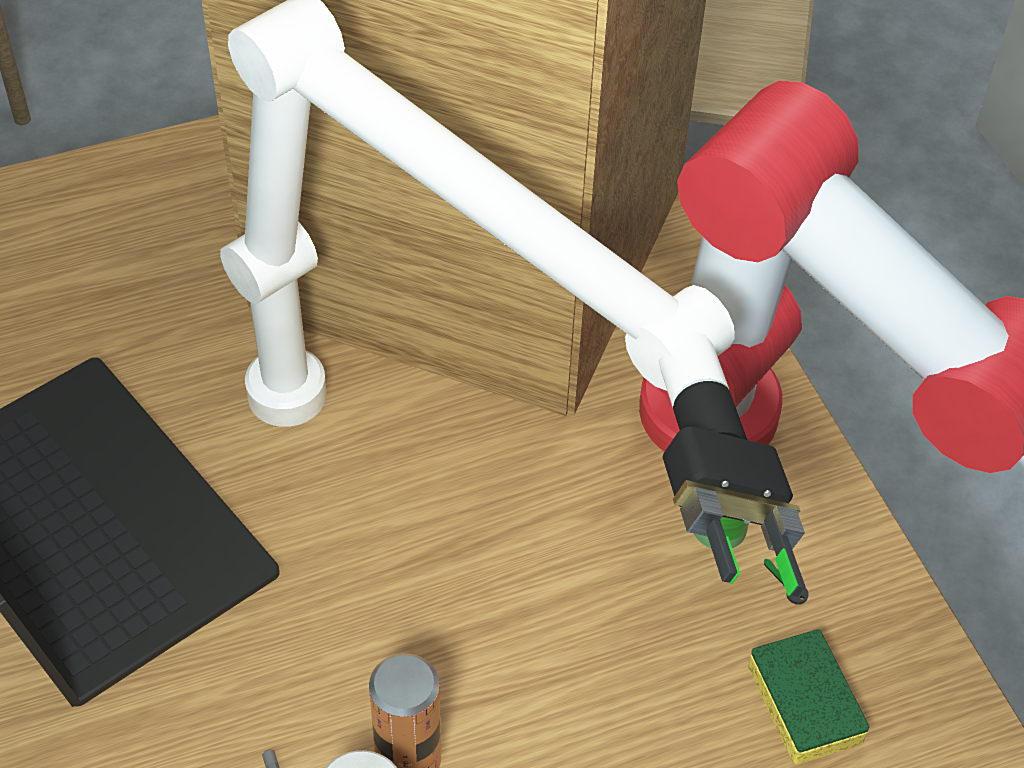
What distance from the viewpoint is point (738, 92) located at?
236.8 centimetres

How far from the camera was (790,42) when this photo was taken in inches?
95.79

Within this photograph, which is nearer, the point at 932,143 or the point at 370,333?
the point at 370,333

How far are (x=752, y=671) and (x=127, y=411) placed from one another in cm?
61.7

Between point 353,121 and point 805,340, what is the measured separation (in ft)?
5.135

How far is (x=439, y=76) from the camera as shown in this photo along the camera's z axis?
136.3 cm

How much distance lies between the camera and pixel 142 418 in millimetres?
1610

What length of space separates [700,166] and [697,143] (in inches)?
64.83

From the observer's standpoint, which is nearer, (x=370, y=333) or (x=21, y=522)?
(x=21, y=522)

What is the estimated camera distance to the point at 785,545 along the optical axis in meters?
1.172

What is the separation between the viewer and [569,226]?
4.205 ft

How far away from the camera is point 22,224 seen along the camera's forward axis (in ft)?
5.815

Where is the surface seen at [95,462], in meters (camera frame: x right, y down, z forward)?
(-0.377, 0.071, 1.579)

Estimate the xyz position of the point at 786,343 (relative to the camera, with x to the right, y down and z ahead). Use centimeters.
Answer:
(24.4, -3.6, 154.8)

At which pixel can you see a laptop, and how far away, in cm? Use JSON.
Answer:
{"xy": [109, 534], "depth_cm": 153.1}

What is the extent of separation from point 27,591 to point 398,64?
552 millimetres

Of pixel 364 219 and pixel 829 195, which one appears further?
pixel 364 219

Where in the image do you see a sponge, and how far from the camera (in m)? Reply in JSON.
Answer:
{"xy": [807, 696], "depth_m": 1.430}

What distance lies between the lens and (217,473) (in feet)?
5.213
